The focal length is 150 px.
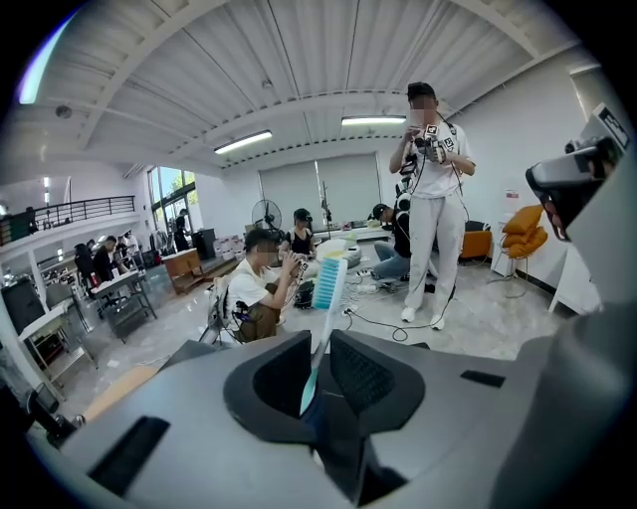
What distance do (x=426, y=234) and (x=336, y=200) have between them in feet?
11.692

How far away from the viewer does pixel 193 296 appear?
2063mm

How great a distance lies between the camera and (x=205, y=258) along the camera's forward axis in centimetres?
360.8

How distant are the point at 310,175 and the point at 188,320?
4233mm

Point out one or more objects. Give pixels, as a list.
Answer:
- toothbrush (329,286)

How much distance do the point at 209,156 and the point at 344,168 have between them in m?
3.568

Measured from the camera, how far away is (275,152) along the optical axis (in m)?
3.625

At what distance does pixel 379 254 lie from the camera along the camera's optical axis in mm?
2219

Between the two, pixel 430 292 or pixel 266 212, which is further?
pixel 266 212

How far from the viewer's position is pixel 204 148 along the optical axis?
2369 mm

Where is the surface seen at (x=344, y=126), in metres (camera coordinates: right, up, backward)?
(0.577, 2.931, -2.749)

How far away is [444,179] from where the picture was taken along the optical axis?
2.281ft

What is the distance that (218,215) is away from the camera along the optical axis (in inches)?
162.80

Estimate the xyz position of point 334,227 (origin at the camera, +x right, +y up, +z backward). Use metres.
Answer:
(0.464, 0.860, -4.390)

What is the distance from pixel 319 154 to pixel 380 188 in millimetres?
1936

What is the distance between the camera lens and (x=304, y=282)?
1.731 meters

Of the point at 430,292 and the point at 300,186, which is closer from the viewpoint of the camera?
the point at 430,292

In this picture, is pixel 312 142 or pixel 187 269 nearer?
pixel 187 269
